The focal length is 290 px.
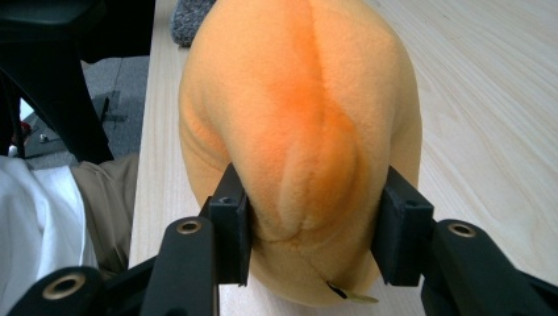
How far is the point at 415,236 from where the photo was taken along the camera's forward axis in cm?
7.2

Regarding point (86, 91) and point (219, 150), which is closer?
point (219, 150)

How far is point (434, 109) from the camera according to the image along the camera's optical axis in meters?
0.24

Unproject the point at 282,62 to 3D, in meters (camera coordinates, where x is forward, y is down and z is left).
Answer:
(0.071, -0.024, -0.001)

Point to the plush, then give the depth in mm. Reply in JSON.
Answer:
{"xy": [296, 99], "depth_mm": 70}

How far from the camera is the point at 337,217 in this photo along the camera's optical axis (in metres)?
0.08

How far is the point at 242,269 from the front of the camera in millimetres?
76

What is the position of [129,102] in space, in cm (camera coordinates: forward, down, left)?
(135.0, -26.5, 70.8)

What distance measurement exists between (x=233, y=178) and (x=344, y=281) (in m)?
0.05

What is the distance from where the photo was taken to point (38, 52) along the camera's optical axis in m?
0.34

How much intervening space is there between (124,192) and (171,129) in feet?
0.40

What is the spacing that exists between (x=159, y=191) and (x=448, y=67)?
281mm

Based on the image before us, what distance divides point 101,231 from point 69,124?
22.9cm

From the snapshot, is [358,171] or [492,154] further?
[492,154]

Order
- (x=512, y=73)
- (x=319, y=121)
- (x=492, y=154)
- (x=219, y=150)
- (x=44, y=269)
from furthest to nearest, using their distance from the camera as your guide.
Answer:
(x=512, y=73) > (x=44, y=269) > (x=492, y=154) > (x=219, y=150) > (x=319, y=121)

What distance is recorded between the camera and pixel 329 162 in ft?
0.22

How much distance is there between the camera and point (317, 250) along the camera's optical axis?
0.262 ft

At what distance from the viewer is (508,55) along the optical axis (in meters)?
0.28
